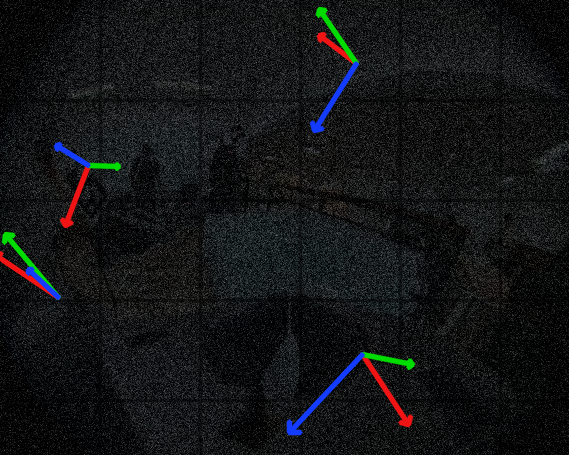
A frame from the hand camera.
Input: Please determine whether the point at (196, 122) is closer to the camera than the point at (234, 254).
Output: no
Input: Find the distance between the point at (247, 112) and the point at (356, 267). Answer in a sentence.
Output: Taking depth into account, the point at (247, 112) and the point at (356, 267) are 4.70 metres apart.
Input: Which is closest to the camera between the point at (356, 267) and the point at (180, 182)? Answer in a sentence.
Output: Of the two, the point at (356, 267) and the point at (180, 182), the one nearest the camera is the point at (356, 267).
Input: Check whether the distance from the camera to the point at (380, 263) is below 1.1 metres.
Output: yes
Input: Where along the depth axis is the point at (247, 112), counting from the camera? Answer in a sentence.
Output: The point at (247, 112) is at a depth of 3.17 metres.
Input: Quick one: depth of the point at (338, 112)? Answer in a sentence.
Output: Measured from the camera, the point at (338, 112) is 3.31 metres away.
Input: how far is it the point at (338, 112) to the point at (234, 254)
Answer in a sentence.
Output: distance from the point at (338, 112) to the point at (234, 254) is roughly 4.95 metres
